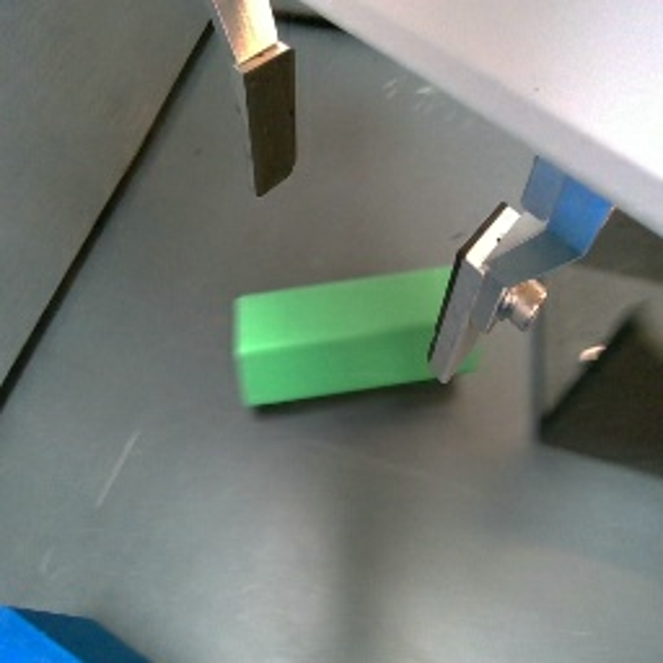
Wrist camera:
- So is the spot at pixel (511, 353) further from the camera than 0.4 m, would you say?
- No.
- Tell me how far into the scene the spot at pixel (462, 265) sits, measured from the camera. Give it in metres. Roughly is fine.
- 0.11 m.
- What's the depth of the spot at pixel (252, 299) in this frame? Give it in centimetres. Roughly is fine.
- 17 cm.
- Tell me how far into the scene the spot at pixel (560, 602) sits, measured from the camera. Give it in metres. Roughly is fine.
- 0.16 m.
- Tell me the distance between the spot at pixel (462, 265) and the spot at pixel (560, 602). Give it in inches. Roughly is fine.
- 5 in.
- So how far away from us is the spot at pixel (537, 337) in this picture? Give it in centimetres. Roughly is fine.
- 20 cm.
